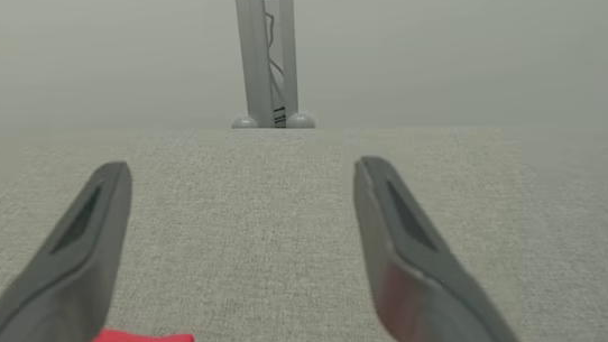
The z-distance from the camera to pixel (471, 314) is three inches.
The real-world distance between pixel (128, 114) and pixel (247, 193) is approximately eighteen inches.
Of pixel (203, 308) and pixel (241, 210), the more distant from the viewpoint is pixel (241, 210).
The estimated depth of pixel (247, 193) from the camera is fourteen inches.
